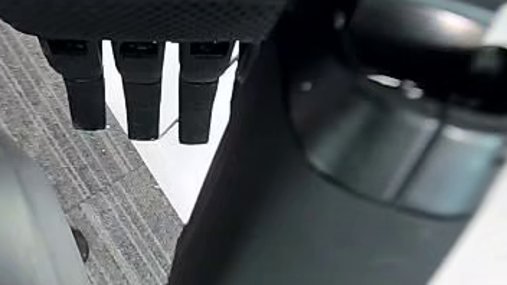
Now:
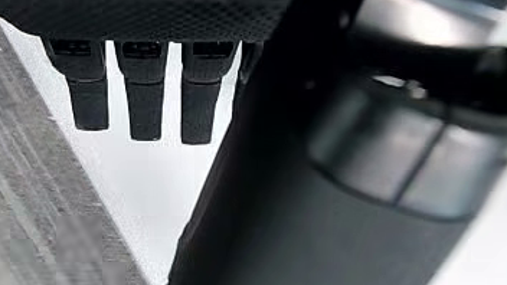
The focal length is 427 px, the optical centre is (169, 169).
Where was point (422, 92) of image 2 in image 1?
on the gripper
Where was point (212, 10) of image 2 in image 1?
on the gripper
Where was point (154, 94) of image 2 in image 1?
on the gripper
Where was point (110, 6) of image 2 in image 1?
on the gripper
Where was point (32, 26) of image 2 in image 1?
on the gripper
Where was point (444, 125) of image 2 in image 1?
on the gripper
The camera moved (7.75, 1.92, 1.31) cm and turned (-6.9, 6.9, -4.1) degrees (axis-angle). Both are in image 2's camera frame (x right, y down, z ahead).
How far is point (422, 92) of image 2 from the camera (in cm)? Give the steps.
Match in image 1: it moves with the camera, so can't triangulate
Depth by eye ≈ 3.9 cm
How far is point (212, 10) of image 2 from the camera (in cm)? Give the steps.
Match in image 1: it moves with the camera, so can't triangulate
Depth by eye ≈ 7.1 cm
